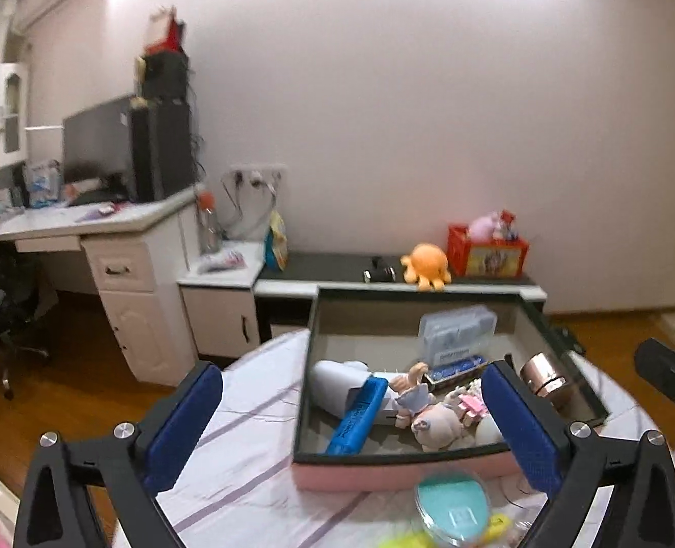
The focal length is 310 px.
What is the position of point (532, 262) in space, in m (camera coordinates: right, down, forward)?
(1.028, -0.063, 1.435)

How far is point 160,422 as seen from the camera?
2.77 inches

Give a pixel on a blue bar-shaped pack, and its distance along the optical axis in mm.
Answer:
(359, 414), 246 mm

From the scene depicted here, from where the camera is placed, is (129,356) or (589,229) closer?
(129,356)

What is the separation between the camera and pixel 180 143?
1.054 m

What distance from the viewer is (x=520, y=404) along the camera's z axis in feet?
0.254

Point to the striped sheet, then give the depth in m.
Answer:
(235, 457), 0.230 m

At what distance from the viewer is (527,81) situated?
1042mm

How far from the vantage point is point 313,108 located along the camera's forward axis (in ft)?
3.789

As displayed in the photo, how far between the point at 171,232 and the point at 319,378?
97.3 centimetres

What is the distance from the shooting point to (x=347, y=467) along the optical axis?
0.619 ft

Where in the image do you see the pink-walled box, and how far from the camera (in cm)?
(398, 472), 19.1 cm

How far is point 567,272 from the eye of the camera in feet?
4.796

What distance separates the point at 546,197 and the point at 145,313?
1.830m

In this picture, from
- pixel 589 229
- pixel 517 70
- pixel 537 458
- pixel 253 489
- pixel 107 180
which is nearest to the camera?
pixel 537 458

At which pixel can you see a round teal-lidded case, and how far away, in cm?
(452,508), 15.6 cm

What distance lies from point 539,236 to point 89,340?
2.498 meters

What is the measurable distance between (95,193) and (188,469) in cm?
151.4

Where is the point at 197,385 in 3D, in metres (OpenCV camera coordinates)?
(-0.046, 0.036, 0.091)

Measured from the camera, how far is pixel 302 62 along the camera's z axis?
1.067 m

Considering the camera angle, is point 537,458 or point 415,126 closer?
point 537,458
